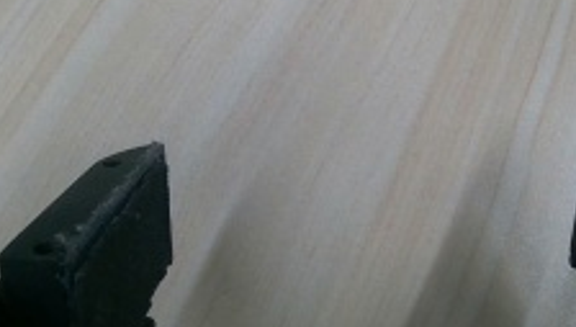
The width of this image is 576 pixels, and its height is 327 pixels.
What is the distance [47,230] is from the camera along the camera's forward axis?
7.1cm

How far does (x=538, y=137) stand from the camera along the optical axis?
0.416 ft

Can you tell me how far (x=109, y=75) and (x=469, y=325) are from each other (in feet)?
0.328

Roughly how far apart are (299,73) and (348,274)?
1.92 inches

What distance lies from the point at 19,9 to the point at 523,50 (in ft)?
0.415

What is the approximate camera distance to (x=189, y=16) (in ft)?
0.461

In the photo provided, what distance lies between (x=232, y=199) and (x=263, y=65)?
3.4 cm

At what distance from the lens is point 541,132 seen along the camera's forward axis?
12.7 cm

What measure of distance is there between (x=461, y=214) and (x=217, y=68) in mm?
67

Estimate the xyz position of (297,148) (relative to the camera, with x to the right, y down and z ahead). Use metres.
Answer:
(0.002, -0.004, 0.129)

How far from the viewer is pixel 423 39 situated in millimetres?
136

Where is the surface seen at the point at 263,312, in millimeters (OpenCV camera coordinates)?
(-5, 31, 118)

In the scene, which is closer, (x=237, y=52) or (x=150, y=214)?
(x=150, y=214)

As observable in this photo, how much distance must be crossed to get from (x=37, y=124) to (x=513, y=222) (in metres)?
0.111

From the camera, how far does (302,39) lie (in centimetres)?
13.7

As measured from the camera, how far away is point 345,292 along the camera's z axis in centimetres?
11.9

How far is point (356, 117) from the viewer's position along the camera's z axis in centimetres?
13.1

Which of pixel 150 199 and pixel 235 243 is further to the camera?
pixel 235 243

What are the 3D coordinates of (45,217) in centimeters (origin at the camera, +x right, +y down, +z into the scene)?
(-3.1, 0.7, 7.4)

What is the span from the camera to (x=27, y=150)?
132 mm
